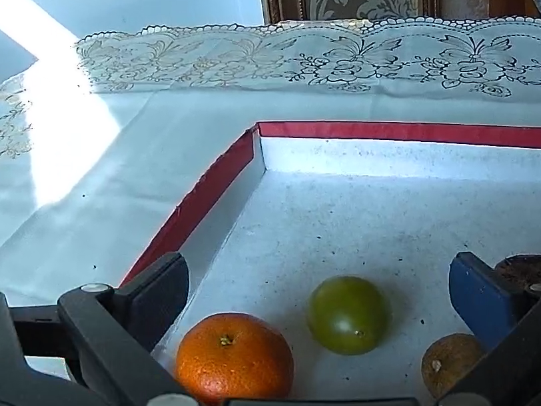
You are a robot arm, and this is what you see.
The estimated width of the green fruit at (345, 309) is 3.2 centimetres.
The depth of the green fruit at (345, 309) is 18.1 centimetres.
